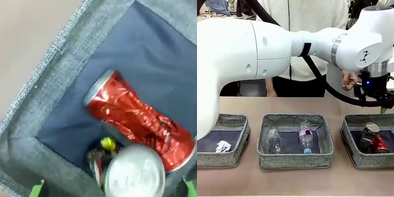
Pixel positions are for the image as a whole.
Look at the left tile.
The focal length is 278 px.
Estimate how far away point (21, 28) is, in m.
0.31
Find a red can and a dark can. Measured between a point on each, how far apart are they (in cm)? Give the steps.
Red can: at (139, 121), depth ~ 30.0 cm
Dark can: at (128, 176), depth ~ 21.6 cm
Gap in the image plane ~ 4.9 cm
Depth gap = 30.0 - 21.6 = 8.4 cm
Distance = sqrt(gap in the image plane**2 + depth gap**2) = sqrt(4.9**2 + 8.4**2) = 9.7 cm
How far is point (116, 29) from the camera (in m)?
0.31
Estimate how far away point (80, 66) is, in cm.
31.1
